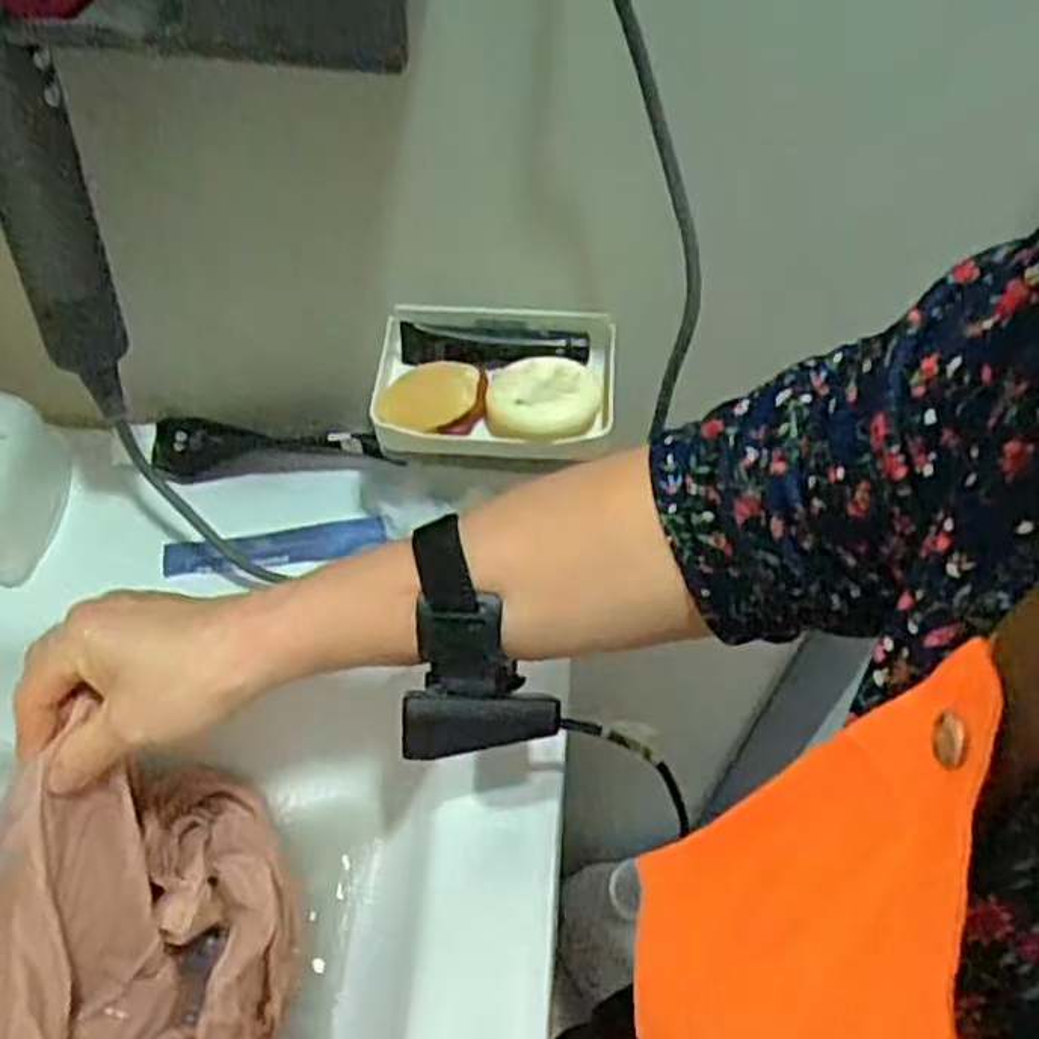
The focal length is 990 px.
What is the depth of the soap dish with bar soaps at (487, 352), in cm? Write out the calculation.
Opposite edges: (374, 379), (615, 389)
Physical size ≈ 12.8 cm
Apparent size = √((615 - 374)² + (389 - 379)²) = 241 px
Depth = focal length · physical size / apparent size = 990 · 12.8 / 241 = 52.6 cm
